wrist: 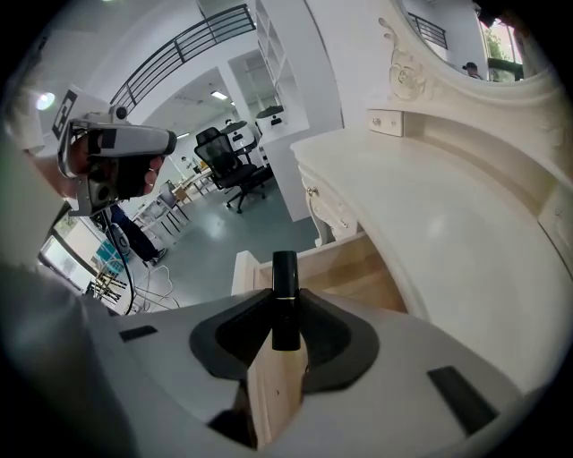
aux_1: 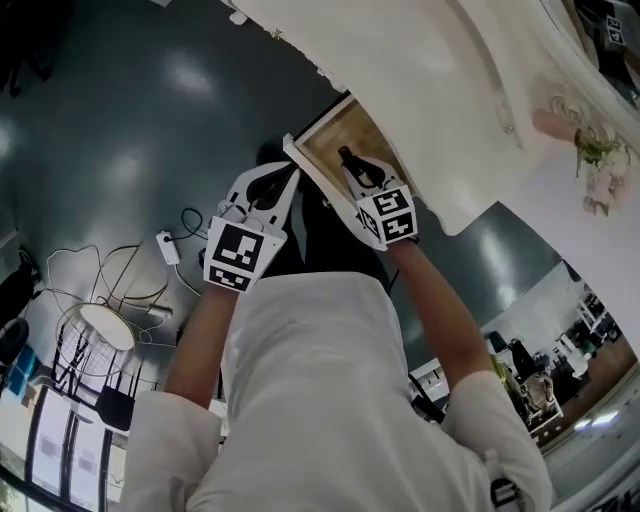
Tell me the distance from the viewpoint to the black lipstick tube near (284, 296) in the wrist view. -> 4.3 inches
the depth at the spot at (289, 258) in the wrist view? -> 4.7 inches
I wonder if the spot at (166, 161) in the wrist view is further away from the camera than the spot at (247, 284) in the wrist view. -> yep
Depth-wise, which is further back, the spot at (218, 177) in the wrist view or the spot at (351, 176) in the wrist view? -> the spot at (218, 177) in the wrist view
